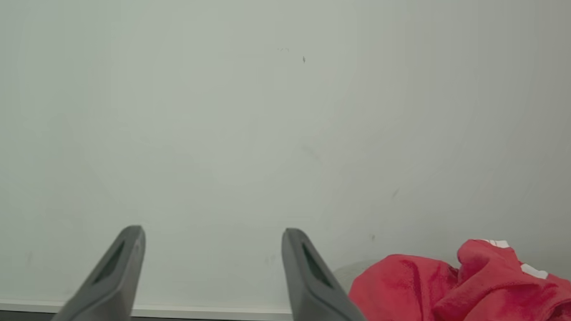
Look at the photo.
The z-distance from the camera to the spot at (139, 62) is 62.0 cm.
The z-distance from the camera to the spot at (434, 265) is 35.3 cm.
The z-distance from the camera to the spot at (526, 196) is 73.0 cm.
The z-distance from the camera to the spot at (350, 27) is 63.4 cm.
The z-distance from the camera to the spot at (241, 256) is 72.9 cm.
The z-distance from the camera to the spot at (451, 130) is 68.9 cm.
